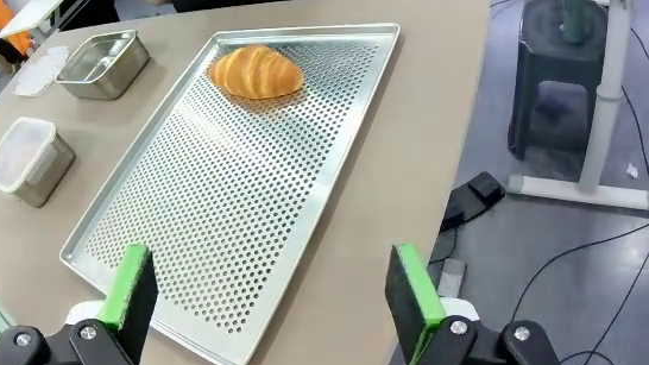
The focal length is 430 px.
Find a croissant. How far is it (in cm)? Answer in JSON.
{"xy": [257, 73], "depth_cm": 49.0}
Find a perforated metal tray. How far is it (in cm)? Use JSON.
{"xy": [222, 183], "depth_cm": 45.5}
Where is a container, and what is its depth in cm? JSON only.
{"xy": [35, 170], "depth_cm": 56.4}
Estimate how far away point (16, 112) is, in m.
0.905
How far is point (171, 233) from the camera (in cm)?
44.0
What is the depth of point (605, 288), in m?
0.845
